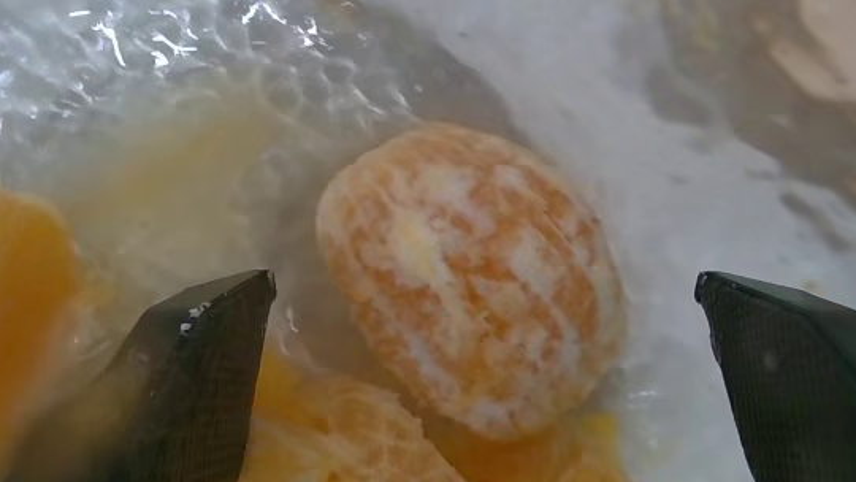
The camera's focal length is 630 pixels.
(1) Does the glossy orange segments at (470, 276) surpass 2 cm in width?
Solution: yes
(2) Estimate how far from the lens the glossy orange segments at (470, 276) is. I need it in cm.
Solution: About 9.7 cm from the camera.
